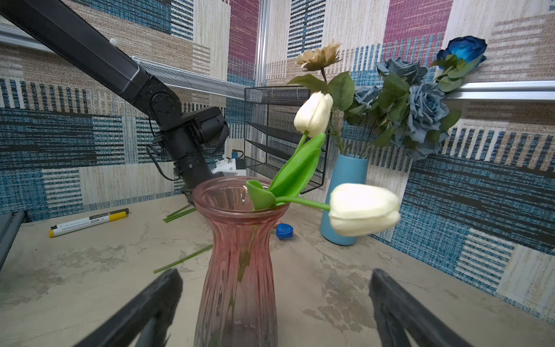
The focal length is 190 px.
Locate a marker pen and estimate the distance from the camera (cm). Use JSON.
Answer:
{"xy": [90, 223], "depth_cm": 47.8}

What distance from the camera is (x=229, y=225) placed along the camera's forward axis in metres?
0.166

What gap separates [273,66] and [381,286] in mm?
884

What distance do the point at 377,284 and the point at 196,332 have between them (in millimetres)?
220

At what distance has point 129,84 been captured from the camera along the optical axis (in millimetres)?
297

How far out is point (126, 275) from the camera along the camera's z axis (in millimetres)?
359

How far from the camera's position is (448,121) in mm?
396

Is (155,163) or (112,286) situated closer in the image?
(112,286)

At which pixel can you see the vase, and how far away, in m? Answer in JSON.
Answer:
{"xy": [240, 255], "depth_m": 0.183}

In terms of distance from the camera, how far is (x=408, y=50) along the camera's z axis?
1.616 ft

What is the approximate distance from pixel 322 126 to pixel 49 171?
74.4cm

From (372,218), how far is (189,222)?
1.745 feet

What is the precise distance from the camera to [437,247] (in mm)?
495

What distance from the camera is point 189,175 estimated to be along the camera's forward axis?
1.229 ft

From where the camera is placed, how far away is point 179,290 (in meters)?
0.095

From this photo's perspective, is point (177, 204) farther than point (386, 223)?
Yes

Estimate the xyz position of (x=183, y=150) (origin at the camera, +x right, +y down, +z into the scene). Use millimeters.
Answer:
(-170, -35, 366)

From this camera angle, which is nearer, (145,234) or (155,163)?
(145,234)

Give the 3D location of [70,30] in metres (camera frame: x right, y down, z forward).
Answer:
(-0.265, -0.171, 0.254)
